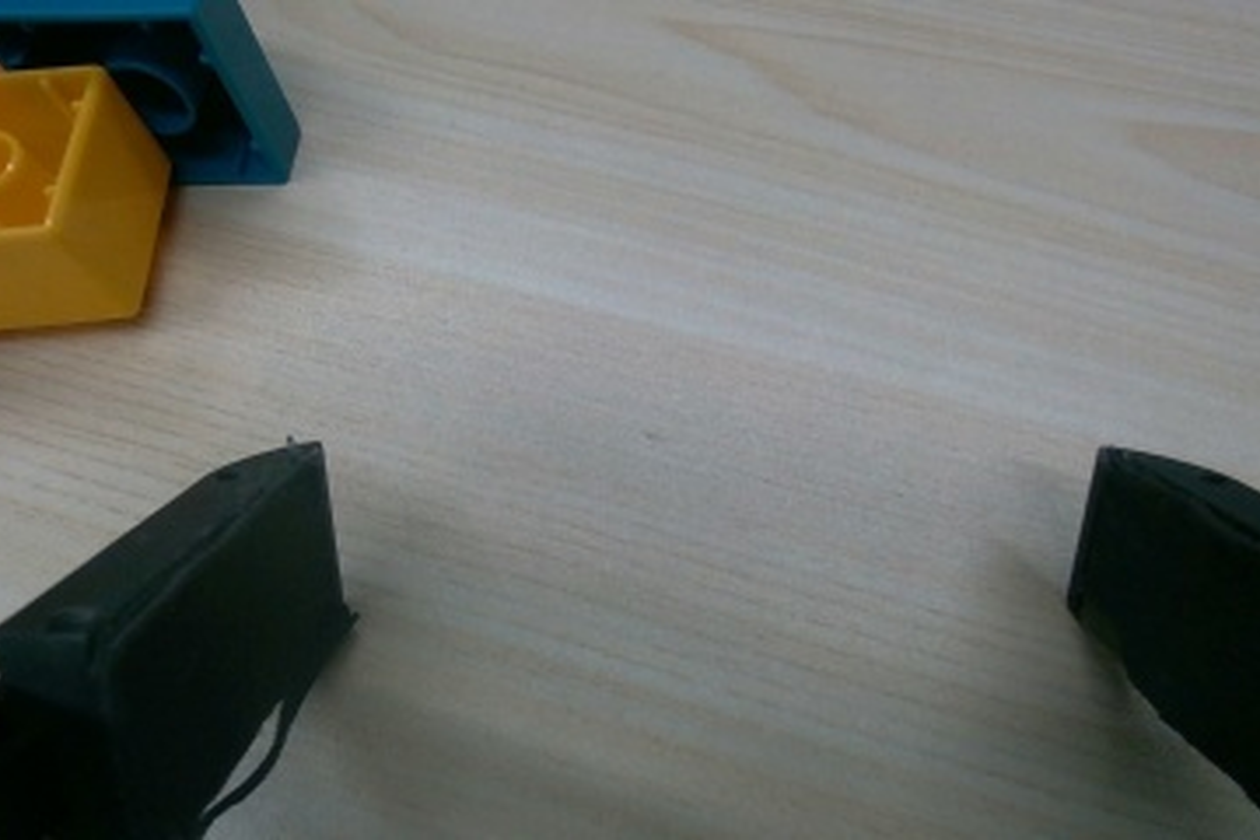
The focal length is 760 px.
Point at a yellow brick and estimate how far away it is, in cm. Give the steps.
Location: (15, 201)
Edge pixels: (33, 71), (33, 327)
Apparent size = 327 - 71 = 256 px
Real size ≈ 3.6 cm
Depth = focal length * real size / apparent size = 760 * 3.6 / 256 = 10.7 cm
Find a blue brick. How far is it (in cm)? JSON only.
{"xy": [159, 82], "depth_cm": 11.6}
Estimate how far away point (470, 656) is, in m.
0.09
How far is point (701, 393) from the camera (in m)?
0.11
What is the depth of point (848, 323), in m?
0.12
